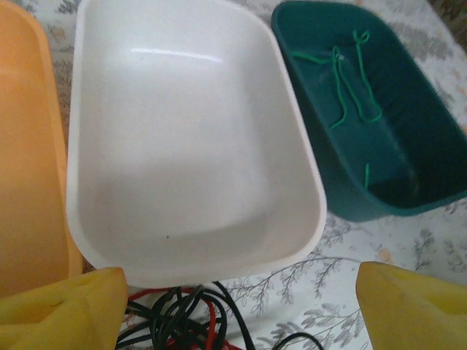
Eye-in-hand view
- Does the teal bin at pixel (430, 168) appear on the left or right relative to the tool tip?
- right
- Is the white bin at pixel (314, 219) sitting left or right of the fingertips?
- right
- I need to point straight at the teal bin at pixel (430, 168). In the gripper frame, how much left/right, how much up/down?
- right 20.9 cm, down 5.5 cm
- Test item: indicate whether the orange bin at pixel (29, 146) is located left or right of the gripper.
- left
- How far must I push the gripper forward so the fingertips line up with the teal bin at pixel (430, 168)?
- 21.1 cm
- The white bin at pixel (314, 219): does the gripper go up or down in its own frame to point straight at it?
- down
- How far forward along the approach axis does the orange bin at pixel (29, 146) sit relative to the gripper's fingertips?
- 13.6 cm
